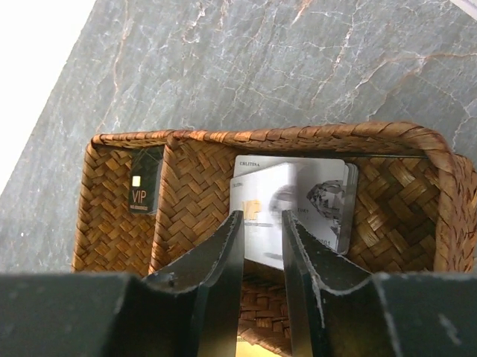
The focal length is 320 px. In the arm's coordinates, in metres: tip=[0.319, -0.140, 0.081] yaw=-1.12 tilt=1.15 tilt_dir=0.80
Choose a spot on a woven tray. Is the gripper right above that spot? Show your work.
Woven tray: at (443, 159)
Going straight down, the gripper lands at: (315, 218)
Error right in the image ≈ 0.077 m
Error up in the image ≈ 0.016 m
Image right, in the arm's axes = (cos(yaw), sin(yaw)) = (cos(-1.12), sin(-1.12)) = (0.436, -0.900)
Image up, in the arm's axes = (-sin(yaw), cos(yaw)) = (0.900, 0.436)
Move = error right * image right + error up * image up = 0.077 * (0.436, -0.900) + 0.016 * (0.900, 0.436) = (0.048, -0.062) m
Target = tip + move = (0.319, -0.140) + (0.048, -0.062) = (0.367, -0.202) m
Length of the move = sqrt(0.048^2 + (-0.062)^2) = 0.078 m
Lined up (within 0.02 m)? 0.078 >= 0.02, so no
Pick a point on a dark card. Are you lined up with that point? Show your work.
Dark card: at (141, 190)
Going straight down, the gripper lands at: (315, 218)
Error right in the image ≈ -0.144 m
Error up in the image ≈ 0.024 m
Image right, in the arm's axes = (cos(yaw), sin(yaw)) = (cos(-1.12), sin(-1.12)) = (0.436, -0.900)
Image up, in the arm's axes = (-sin(yaw), cos(yaw)) = (0.900, 0.436)
Move = error right * image right + error up * image up = -0.144 * (0.436, -0.900) + 0.024 * (0.900, 0.436) = (-0.041, 0.140) m
Target = tip + move = (0.319, -0.140) + (-0.041, 0.140) = (0.278, 0.000) m
Length of the move = sqrt((-0.041)^2 + 0.140^2) = 0.146 m
Lined up (within 0.02 m)? 0.146 >= 0.02, so no
